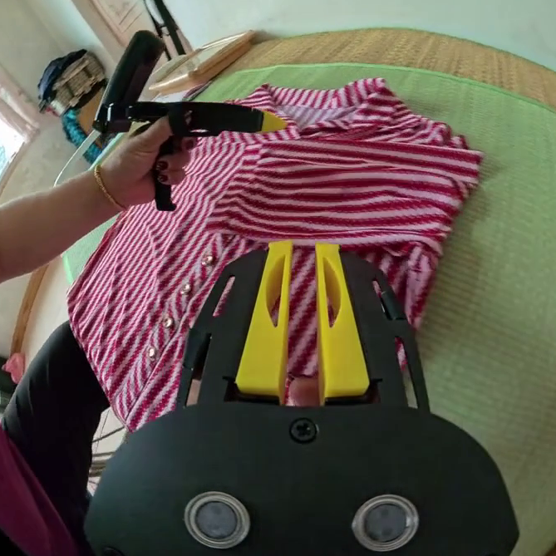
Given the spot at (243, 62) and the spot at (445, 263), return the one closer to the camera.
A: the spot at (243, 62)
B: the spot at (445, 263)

B

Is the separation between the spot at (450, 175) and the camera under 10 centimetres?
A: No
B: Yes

A

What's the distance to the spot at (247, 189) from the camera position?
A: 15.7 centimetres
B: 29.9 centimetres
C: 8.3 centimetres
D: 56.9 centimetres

B

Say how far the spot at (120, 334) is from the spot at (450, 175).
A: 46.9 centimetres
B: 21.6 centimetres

A

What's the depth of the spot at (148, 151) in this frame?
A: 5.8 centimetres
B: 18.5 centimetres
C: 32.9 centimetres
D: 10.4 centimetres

B

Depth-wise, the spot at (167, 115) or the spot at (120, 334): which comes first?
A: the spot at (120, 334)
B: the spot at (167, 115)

B

